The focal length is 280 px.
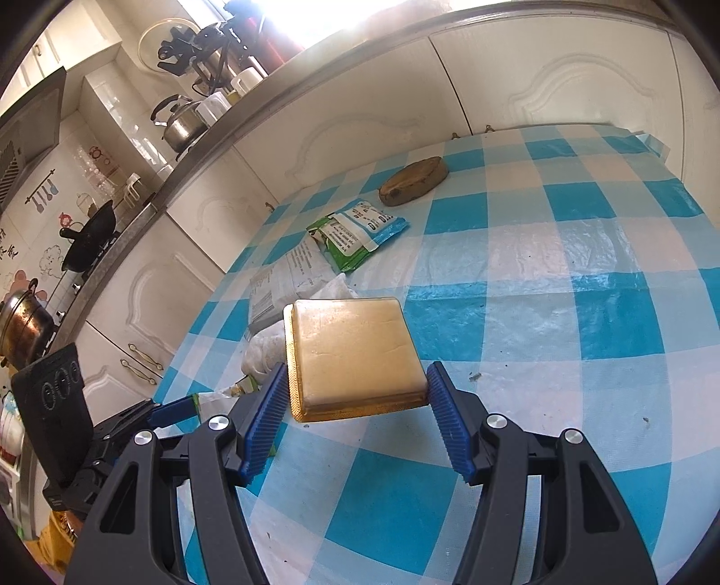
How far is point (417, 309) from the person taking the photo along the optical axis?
0.589 feet

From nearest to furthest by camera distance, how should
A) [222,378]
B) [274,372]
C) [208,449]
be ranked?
[208,449] < [274,372] < [222,378]

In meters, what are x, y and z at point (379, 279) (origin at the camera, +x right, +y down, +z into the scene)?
(0.014, -0.015, 0.217)

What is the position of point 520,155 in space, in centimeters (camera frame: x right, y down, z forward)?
(17.7, -15.9, 24.1)

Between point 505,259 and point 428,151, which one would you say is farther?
point 428,151

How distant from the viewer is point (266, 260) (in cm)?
35.3

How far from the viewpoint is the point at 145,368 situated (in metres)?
0.60

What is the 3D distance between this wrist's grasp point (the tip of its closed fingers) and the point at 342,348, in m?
0.02

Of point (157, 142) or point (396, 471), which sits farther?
point (157, 142)

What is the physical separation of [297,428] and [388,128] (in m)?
0.40

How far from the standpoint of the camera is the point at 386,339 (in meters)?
0.12

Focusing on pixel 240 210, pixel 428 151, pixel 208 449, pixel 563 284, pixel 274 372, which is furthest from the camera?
pixel 240 210

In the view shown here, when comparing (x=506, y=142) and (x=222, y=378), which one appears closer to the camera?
(x=222, y=378)

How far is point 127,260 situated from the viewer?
57.2 cm

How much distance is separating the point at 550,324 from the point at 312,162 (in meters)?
0.45

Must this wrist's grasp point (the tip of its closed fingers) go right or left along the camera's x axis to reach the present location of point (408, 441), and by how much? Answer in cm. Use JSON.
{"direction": "right", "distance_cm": 2.2}

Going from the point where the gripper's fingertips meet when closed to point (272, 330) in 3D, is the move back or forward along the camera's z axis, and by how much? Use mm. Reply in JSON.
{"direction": "forward", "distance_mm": 51}

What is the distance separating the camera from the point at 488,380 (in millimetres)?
126

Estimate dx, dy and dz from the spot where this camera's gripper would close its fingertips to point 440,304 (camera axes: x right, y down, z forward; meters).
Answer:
(0.049, -0.032, 0.043)

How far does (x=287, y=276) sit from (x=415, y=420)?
0.18 meters

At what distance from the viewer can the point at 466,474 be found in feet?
0.20

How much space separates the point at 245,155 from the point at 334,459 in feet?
1.75

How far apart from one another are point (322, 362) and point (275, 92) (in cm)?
41.9

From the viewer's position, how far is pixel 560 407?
9.7 centimetres

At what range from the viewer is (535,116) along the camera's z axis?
0.26 m

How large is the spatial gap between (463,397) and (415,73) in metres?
0.39

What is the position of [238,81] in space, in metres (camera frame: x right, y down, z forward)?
(-0.308, -0.545, 0.485)
